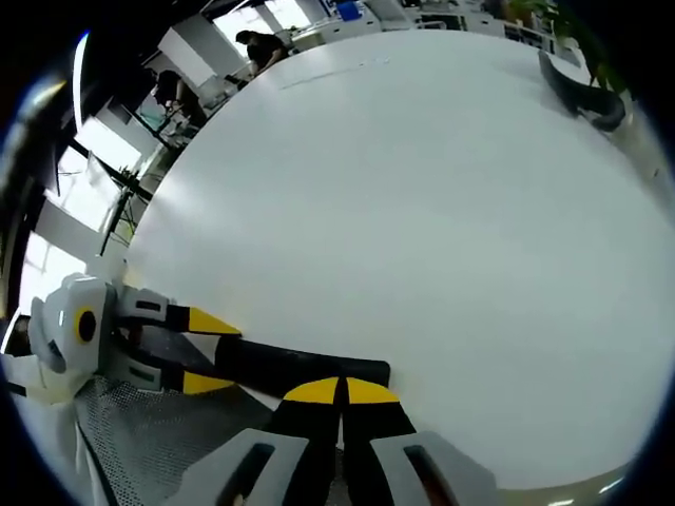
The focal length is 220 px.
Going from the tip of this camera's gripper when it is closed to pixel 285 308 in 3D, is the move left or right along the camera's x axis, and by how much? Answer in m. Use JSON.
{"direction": "left", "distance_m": 0.056}

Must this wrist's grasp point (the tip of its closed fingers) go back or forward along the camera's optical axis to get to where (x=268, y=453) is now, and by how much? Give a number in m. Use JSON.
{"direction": "back", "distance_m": 0.079}

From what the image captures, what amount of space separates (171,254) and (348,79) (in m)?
0.46

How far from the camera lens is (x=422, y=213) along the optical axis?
0.16m

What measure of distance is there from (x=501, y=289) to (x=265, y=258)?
20.0 centimetres

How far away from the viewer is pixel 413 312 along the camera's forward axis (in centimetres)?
13.9

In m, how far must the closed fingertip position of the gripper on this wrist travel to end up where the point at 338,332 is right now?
0.03

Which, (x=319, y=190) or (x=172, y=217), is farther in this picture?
(x=172, y=217)

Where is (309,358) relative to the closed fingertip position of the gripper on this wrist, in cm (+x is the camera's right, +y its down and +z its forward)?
(-3.2, 0.4, 1.4)

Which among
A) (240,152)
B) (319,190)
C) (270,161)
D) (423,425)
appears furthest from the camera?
(240,152)

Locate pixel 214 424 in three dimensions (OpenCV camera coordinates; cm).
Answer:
(-11.2, 13.7, 14.0)

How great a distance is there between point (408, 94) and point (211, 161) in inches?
15.92

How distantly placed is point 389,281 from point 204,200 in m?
0.34

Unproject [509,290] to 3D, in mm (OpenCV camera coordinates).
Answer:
(114, 13, 117)

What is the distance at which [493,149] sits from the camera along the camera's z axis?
155 millimetres

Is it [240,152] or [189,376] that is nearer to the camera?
[189,376]

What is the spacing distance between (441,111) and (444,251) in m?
0.19

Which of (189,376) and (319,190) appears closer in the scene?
(189,376)

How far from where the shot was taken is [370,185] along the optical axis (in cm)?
19.0

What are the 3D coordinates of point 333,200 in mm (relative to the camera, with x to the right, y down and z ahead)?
(-5, -65, 199)

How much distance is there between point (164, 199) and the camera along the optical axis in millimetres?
458

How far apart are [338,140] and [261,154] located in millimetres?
134

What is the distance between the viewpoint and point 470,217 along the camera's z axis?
14.5 centimetres

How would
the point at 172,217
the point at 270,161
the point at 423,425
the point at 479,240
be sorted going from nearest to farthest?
the point at 423,425 < the point at 479,240 < the point at 270,161 < the point at 172,217

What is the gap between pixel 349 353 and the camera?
0.14 meters

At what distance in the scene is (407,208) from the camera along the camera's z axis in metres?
0.17

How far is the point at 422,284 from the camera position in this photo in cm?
14.3
